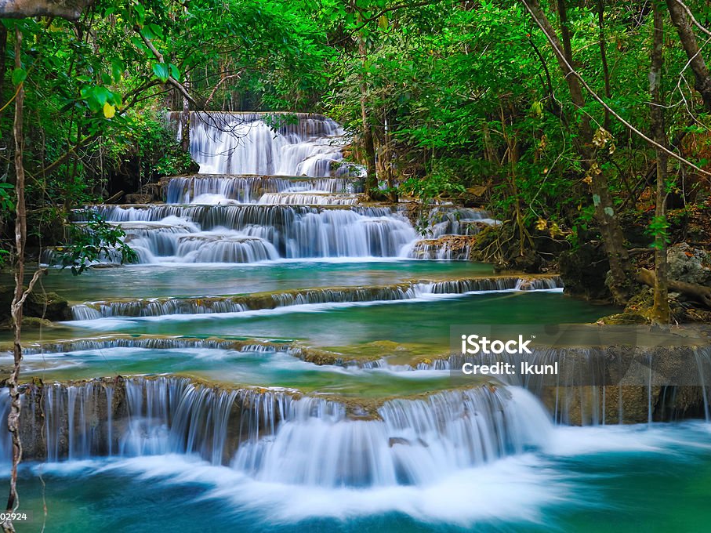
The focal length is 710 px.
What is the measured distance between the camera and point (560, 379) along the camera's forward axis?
6999 mm

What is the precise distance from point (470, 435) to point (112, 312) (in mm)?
5834

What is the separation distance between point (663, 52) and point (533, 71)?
5.29 ft

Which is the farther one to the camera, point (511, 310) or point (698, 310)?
point (511, 310)

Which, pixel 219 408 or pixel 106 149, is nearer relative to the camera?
pixel 219 408

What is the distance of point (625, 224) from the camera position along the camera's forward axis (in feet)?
35.6

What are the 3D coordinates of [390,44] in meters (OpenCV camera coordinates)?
(0.65, -4.09, 13.04)

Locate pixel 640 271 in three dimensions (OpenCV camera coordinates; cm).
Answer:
(384, 7, 949)

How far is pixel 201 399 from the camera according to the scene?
20.5 feet

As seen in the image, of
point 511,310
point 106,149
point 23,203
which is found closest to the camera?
point 23,203

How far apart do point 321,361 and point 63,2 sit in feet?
15.5

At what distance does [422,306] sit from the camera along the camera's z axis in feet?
35.2

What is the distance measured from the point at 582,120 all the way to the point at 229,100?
2916 centimetres

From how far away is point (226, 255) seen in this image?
54.1 ft

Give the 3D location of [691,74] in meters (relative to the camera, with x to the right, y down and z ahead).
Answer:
(4.44, -2.54, 9.26)

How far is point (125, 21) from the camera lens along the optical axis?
4881 millimetres

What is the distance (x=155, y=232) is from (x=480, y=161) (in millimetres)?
8353

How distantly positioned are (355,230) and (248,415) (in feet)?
39.5

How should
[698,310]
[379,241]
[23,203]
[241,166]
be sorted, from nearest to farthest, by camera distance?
1. [23,203]
2. [698,310]
3. [379,241]
4. [241,166]

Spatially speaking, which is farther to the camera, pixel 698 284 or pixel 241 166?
pixel 241 166

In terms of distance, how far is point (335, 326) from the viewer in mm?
9133

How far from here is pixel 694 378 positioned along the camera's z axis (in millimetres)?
7069

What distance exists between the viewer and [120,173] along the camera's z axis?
23.0m
